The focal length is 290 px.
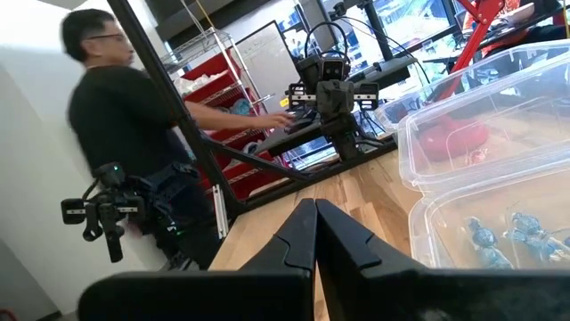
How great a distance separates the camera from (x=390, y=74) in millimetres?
1141

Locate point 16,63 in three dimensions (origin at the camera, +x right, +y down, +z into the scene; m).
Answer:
(-2.242, -0.788, 2.341)

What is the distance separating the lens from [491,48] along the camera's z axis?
2308mm

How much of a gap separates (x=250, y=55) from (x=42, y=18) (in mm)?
1984

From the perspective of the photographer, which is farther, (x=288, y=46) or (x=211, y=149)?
(x=288, y=46)

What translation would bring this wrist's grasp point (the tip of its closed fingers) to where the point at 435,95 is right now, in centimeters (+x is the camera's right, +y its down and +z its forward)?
(26.2, -14.0, 43.2)

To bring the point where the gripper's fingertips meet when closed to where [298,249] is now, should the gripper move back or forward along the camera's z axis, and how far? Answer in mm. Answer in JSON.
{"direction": "back", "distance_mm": 43}

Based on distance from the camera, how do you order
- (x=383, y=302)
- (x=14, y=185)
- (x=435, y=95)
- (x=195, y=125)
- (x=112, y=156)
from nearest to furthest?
(x=383, y=302) < (x=435, y=95) < (x=195, y=125) < (x=112, y=156) < (x=14, y=185)

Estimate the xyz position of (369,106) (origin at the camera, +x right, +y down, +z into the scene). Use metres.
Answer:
(0.163, -0.113, 0.604)

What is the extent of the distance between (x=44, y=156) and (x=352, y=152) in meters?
2.733

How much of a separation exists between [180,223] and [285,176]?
0.400 m

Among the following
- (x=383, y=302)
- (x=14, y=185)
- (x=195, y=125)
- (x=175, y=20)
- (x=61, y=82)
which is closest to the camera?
(x=383, y=302)

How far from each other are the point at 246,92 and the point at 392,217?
2317 millimetres

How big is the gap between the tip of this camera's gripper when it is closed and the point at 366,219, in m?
0.412

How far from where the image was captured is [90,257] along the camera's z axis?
2.493m

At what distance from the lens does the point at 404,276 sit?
0.132ft

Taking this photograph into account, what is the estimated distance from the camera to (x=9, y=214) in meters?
2.414

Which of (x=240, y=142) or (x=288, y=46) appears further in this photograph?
(x=288, y=46)

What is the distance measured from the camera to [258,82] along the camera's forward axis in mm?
3079

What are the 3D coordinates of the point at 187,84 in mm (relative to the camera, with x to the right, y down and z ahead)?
(-939, -690, 2612)

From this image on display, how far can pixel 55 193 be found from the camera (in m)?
2.418

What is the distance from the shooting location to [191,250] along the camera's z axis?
2.863 ft

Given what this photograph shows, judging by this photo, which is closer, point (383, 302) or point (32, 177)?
point (383, 302)

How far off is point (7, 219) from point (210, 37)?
7.733 feet

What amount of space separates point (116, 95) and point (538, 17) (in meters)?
2.728

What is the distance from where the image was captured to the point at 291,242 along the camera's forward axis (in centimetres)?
7.0

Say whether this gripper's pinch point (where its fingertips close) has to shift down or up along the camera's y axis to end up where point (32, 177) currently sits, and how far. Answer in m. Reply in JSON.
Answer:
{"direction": "down", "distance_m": 0.126}
